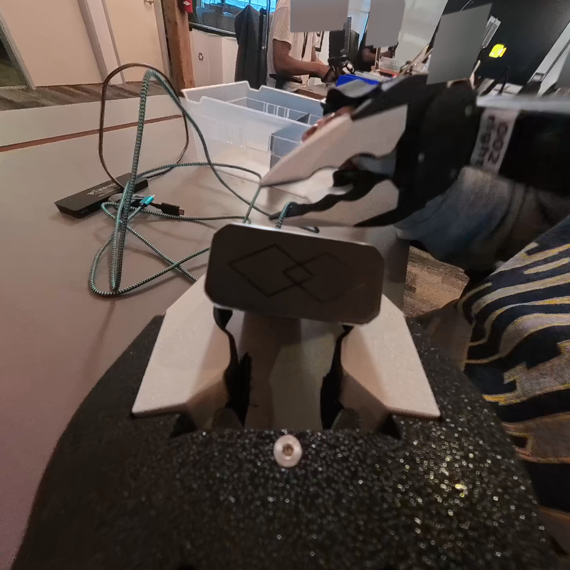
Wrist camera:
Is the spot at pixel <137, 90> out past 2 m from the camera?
yes
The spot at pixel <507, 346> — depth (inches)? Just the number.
7.1
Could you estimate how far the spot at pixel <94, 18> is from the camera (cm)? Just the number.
296.5
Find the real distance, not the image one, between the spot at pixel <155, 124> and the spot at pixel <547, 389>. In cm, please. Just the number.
71.3
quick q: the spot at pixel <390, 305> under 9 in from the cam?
yes
